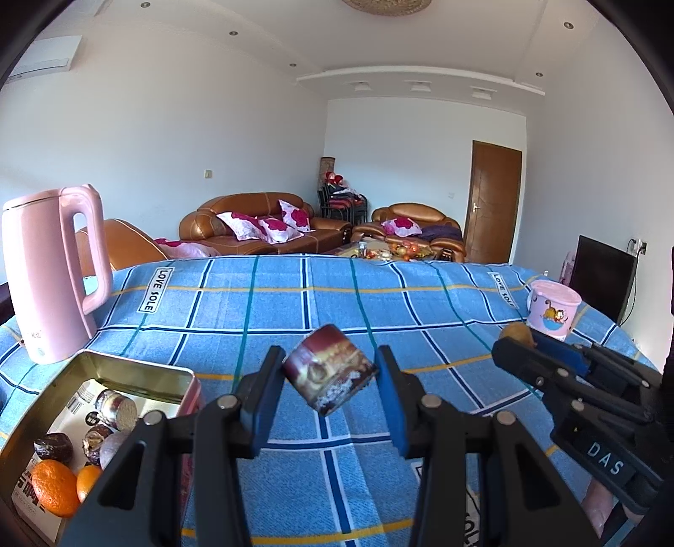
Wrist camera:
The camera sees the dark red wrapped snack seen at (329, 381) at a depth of 0.1 m.
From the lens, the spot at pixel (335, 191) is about 3.9 m away.
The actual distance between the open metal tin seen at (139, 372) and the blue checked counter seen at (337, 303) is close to 0.3 m.
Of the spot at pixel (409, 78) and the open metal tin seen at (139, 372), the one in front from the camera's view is the open metal tin seen at (139, 372).
